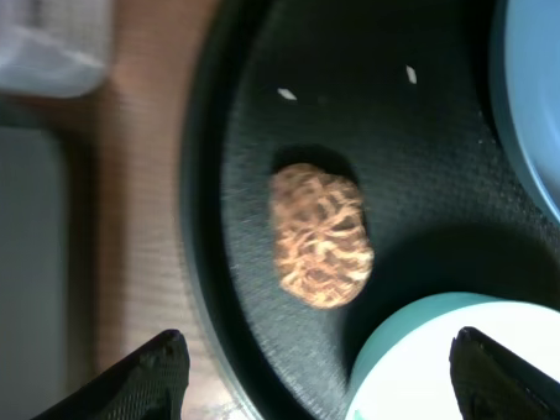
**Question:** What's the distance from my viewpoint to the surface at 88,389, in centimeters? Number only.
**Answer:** 6.8

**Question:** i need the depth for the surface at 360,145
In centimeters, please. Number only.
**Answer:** 18.0

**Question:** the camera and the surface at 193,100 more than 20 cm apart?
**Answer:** No

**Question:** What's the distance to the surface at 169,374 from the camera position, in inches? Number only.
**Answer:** 3.7

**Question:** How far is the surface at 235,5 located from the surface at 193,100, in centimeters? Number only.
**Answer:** 4.0

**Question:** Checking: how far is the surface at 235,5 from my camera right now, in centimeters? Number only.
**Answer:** 15.6

